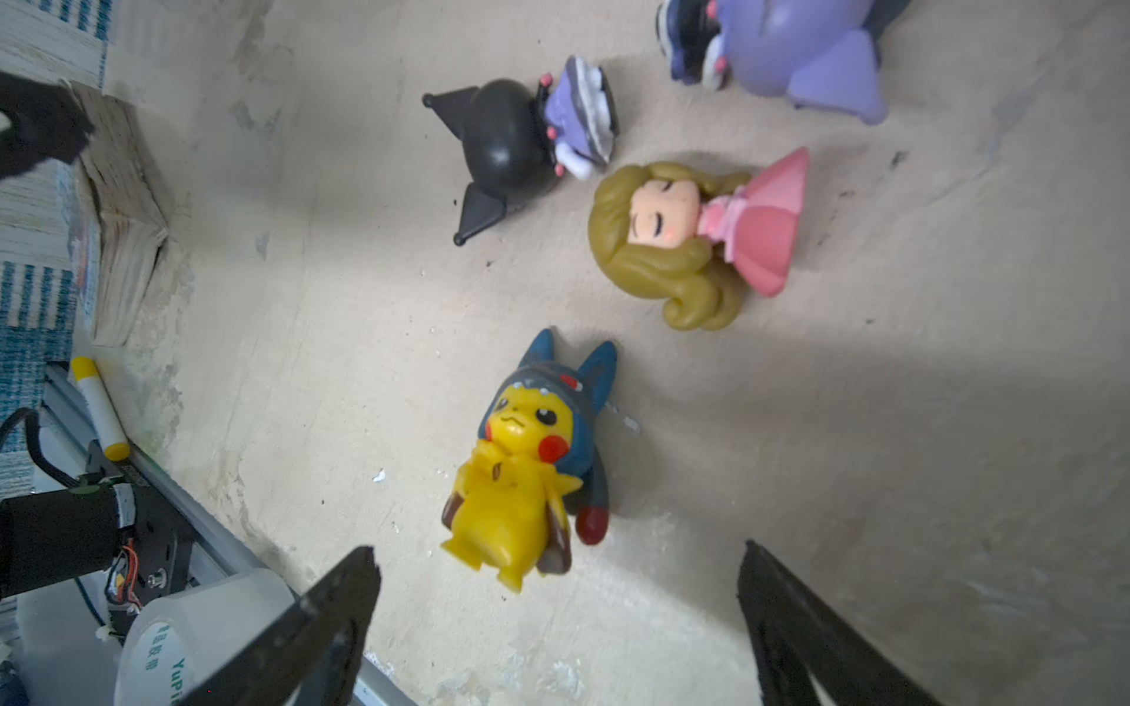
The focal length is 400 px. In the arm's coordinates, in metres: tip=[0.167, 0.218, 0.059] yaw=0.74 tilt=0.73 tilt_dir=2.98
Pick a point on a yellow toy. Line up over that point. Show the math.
Yellow toy: at (535, 454)
Spot straight below the gripper: (600, 535)
Error right in the picture: about -0.012 m
Error up in the picture: about 0.024 m
Picture right, in the arm's axes = (cos(yaw), sin(yaw)) = (cos(0.74), sin(0.74)) = (0.738, 0.674)
Picture up, in the arm's axes = (-sin(yaw), cos(yaw)) = (-0.674, 0.738)
Move = error right * picture right + error up * picture up = -0.012 * (0.738, 0.674) + 0.024 * (-0.674, 0.738) = (-0.025, 0.010) m
Target = tip + move = (0.167, 0.218) + (-0.025, 0.010) = (0.142, 0.228) m
Length of the move = sqrt((-0.025)^2 + 0.010^2) = 0.027 m
Lined up to begin with (within 0.02 m)? 0.027 >= 0.02, so no
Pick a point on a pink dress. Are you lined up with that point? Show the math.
Pink dress: at (751, 219)
Spot straight below the gripper: (600, 535)
Error right in the picture: about 0.045 m
Error up in the picture: about 0.077 m
Picture right, in the arm's axes = (cos(yaw), sin(yaw)) = (cos(0.74), sin(0.74)) = (0.738, 0.674)
Picture up, in the arm's axes = (-sin(yaw), cos(yaw)) = (-0.674, 0.738)
Move = error right * picture right + error up * picture up = 0.045 * (0.738, 0.674) + 0.077 * (-0.674, 0.738) = (-0.019, 0.087) m
Target = tip + move = (0.167, 0.218) + (-0.019, 0.087) = (0.148, 0.305) m
Length of the move = sqrt((-0.019)^2 + 0.087^2) = 0.089 m
Lined up (within 0.02 m)? 0.089 >= 0.02, so no
